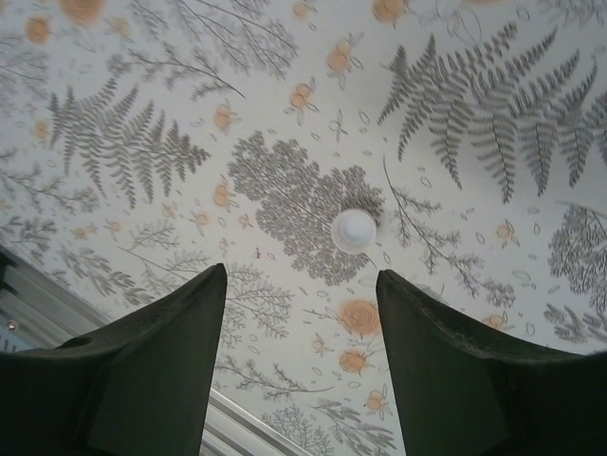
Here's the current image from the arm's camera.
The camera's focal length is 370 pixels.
Tell me whether the jaws would still fall short of the white bottle cap located at [354, 230] once pushed 8in along their axis. Write 1 for yes and 0 for no. -> 0
Where does the aluminium rail located at [237, 418] sit, left or right, with respect to the gripper? Tell me briefly. -> The aluminium rail located at [237, 418] is positioned to the gripper's left.
Based on this wrist cam shot, is the white bottle cap located at [354, 230] left of where the TCP is now? Write 1 for yes and 0 for no. -> 0
